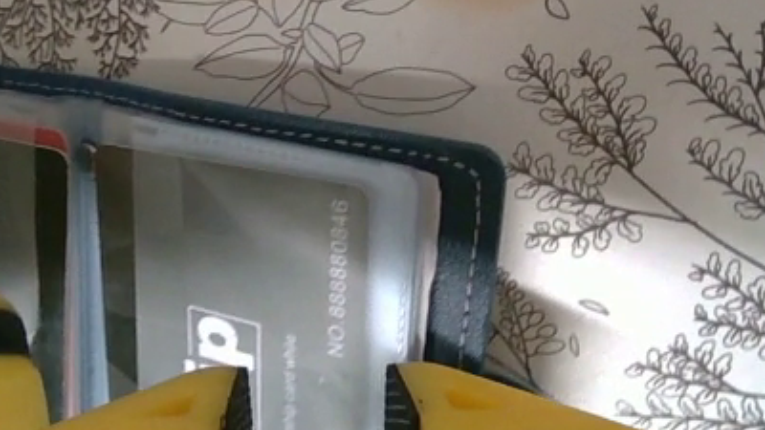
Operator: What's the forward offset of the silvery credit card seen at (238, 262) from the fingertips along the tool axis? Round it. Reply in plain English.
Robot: Roughly 4 cm.
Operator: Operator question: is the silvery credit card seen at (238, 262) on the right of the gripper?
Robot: no
